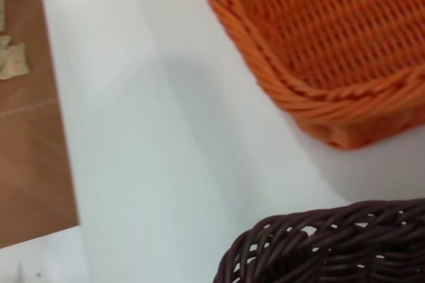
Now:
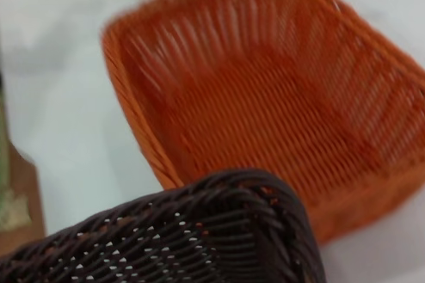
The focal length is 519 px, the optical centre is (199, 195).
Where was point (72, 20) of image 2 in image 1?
out of view
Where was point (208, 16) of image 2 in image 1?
out of view
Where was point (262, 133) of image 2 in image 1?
out of view
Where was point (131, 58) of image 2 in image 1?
out of view
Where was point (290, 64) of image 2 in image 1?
out of view
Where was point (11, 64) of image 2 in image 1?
out of view
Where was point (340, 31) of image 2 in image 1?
out of view
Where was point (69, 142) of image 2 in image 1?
out of view
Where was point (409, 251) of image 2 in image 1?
out of view
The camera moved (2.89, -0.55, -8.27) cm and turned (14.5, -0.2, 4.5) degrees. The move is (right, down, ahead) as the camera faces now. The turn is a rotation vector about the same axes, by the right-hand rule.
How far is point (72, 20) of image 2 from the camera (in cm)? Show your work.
In image 1: out of view, so can't triangulate
Estimated depth ≈ 68.3 cm
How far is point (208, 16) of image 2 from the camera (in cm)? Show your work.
In image 1: out of view, so can't triangulate
Estimated depth ≈ 50.2 cm
